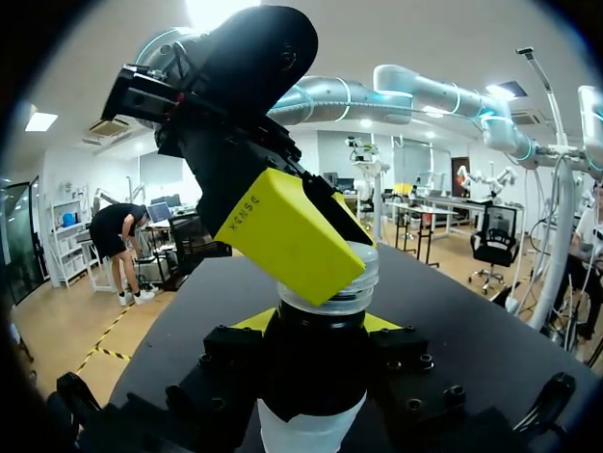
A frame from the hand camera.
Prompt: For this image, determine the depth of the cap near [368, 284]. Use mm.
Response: 75

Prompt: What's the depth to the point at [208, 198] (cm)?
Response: 6.7

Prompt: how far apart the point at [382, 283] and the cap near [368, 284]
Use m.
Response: 0.398

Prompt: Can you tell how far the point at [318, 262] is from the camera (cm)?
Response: 6.2

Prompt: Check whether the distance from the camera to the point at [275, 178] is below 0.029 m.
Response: no

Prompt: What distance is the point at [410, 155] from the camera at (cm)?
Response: 461.2

